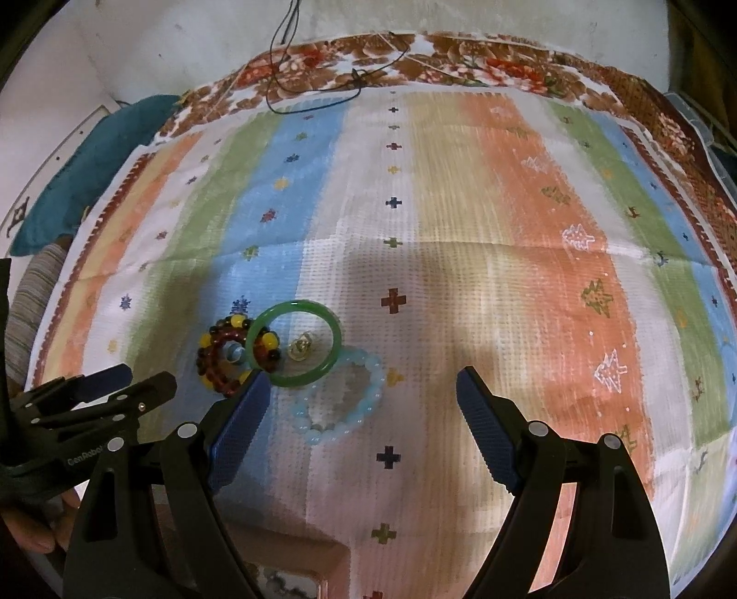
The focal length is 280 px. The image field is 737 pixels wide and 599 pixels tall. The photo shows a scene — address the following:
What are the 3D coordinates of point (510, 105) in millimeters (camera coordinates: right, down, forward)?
(259, -355, 374)

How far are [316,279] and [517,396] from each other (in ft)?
0.605

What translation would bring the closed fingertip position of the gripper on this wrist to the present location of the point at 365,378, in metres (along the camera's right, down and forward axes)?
(-0.002, 0.018, 0.064)

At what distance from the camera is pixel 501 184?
271 mm

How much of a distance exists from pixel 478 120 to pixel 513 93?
19.1 centimetres

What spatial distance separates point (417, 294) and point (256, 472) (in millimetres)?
184

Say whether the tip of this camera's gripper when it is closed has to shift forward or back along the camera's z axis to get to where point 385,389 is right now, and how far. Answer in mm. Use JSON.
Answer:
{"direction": "forward", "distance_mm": 58}

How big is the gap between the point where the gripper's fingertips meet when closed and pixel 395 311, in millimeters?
92

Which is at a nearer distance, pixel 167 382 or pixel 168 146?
pixel 167 382

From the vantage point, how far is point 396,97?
0.414 metres

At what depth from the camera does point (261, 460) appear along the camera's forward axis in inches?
6.80

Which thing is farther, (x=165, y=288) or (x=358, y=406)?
(x=165, y=288)

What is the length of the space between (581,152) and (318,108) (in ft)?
1.494

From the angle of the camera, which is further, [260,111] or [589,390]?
[260,111]

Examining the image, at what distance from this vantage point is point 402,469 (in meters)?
0.159

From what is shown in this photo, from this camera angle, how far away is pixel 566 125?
1.109 ft

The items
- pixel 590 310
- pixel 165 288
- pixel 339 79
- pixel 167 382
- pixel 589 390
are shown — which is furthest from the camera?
pixel 339 79

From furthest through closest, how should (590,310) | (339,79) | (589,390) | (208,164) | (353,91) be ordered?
(339,79)
(353,91)
(208,164)
(590,310)
(589,390)

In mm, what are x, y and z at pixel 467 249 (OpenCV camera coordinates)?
(87, -45, 232)

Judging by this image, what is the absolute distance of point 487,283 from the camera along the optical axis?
21.4 cm

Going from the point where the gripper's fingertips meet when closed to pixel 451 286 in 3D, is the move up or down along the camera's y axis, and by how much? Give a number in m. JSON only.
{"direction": "up", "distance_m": 0.048}

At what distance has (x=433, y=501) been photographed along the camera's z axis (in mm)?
144

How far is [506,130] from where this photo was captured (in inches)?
13.06

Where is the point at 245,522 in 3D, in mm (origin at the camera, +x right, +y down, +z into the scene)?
(-91, 164, 148)

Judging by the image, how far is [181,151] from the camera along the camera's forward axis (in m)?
0.457

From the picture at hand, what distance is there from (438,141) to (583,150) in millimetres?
251

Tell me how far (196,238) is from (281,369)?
0.708 feet
